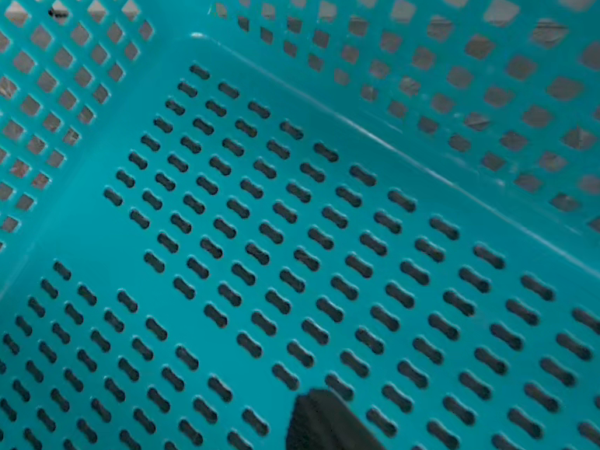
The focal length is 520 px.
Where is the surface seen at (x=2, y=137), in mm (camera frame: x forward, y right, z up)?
(172, -109, 29)

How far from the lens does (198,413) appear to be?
203mm

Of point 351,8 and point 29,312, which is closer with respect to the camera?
point 351,8

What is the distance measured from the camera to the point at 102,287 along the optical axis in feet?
0.682

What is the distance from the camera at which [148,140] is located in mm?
219

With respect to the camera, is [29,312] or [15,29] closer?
[15,29]

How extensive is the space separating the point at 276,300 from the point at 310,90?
7.9 centimetres

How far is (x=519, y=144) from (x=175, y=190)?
118 mm

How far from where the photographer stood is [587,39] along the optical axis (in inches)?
6.00

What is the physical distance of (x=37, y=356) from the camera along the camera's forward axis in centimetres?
20.4

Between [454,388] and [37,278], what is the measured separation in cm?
15.9

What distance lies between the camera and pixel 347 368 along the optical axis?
8.18 inches

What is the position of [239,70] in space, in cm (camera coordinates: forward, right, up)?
(22.3, -2.5, 6.2)

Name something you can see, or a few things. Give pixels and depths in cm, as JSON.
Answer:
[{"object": "basket", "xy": [276, 255], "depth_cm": 21.3}]

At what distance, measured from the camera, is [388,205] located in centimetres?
21.9

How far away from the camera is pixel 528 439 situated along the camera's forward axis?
0.207 meters

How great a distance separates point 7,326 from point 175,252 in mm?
79

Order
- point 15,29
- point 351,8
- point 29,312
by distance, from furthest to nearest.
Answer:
point 29,312 > point 351,8 > point 15,29
